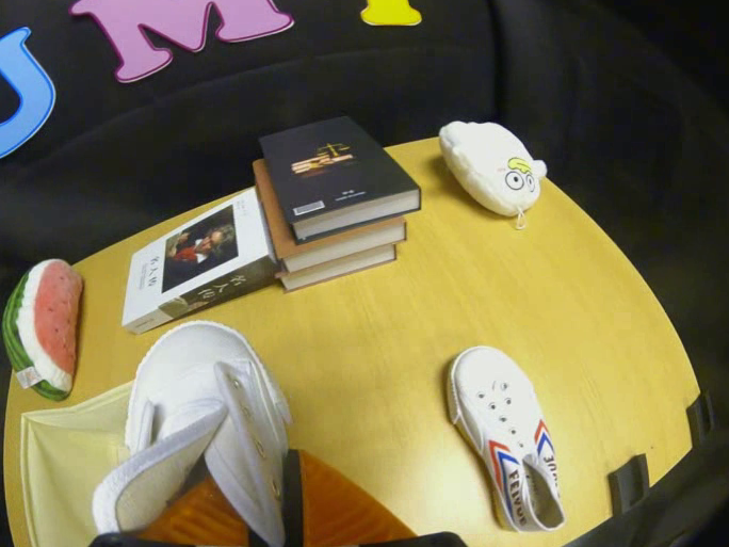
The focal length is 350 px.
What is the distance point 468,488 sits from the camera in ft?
0.935

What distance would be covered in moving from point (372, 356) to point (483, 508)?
24.0 cm

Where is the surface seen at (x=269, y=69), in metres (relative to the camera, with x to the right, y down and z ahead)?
(-0.149, -0.463, 0.555)

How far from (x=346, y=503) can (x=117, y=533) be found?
2.77 inches

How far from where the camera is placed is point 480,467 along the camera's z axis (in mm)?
299

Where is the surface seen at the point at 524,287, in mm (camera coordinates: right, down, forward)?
(222, 14, 445)

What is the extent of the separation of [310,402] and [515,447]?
0.232 m

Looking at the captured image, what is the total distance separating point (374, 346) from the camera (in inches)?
16.12

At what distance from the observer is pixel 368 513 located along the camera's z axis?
8.1 centimetres

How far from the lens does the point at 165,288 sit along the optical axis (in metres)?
0.432

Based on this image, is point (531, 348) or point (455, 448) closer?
point (455, 448)

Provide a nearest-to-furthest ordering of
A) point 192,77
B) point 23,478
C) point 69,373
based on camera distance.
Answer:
point 23,478 → point 69,373 → point 192,77

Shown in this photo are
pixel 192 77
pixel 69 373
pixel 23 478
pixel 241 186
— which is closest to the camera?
pixel 23 478

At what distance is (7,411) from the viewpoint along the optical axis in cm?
35.0

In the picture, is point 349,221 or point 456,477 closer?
point 456,477

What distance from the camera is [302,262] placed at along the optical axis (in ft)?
1.418

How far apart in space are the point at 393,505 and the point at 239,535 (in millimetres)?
296

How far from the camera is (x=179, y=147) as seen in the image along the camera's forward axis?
0.588 meters

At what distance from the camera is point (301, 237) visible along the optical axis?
41.7 cm

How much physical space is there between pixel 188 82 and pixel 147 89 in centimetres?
7.7

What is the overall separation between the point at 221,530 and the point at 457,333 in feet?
1.238

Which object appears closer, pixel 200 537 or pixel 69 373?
pixel 200 537

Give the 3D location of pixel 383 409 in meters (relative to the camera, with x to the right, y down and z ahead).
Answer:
(0.026, 0.168, 0.355)
